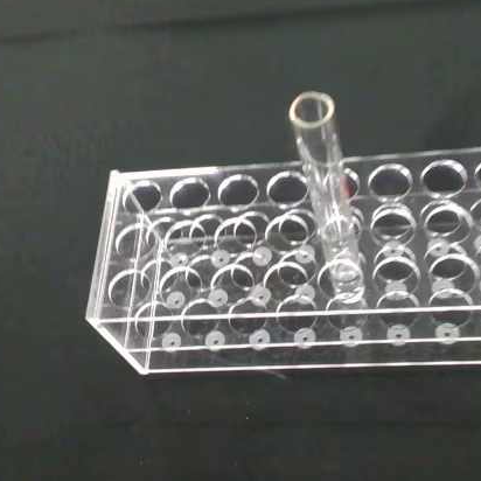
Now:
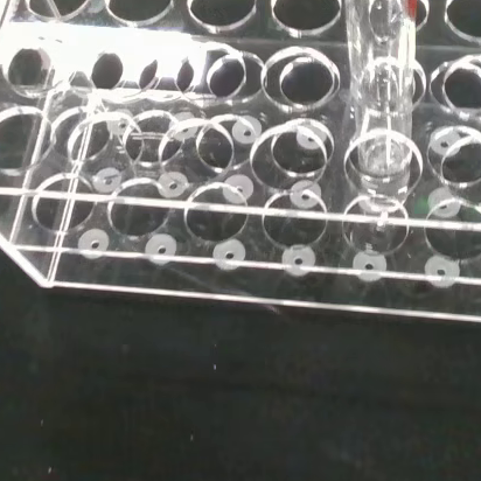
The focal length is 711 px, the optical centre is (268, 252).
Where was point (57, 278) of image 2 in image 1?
[150, 367]
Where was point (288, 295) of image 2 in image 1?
[301, 362]
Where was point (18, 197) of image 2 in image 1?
[126, 322]
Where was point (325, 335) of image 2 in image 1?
[327, 386]
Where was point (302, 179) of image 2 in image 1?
[300, 288]
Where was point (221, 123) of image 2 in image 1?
[245, 260]
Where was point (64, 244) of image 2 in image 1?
[154, 345]
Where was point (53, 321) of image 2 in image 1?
[151, 396]
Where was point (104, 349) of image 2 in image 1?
[186, 411]
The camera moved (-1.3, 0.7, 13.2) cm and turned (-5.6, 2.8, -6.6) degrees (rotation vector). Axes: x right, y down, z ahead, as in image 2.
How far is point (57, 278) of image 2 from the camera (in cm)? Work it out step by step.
In image 1: (150, 367)
Lens distortion: small
Corrected for the turn = (150, 367) rotated by (5.6, -2.8, 6.6) degrees = (107, 281)
Disparity in x = 107 - 57 = 50 px
Pixels from centre = 107 - 268 = -161 px
Depth = (focal length * move right - pixels from centre * move ahead) / disparity = (711 * (-1.3) - (-161) * 13.2) / 50 = (-924.3 - (-2125.2)) / 50 = 1200.9 / 50 = 24.0 cm
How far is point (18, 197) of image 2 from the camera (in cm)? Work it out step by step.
In image 1: (126, 322)
Lens distortion: small
Corrected for the turn = (126, 322) rotated by (5.6, -2.8, 6.6) degrees = (87, 234)
Disparity in x = 87 - 18 = 69 px
Pixels from centre = 87 - 268 = -181 px
Depth = (focal length * move right - pixels from centre * move ahead) / disparity = (711 * (-1.3) - (-181) * 13.2) / 69 = (-924.3 - (-2389.2)) / 69 = 1464.9 / 69 = 21.2 cm
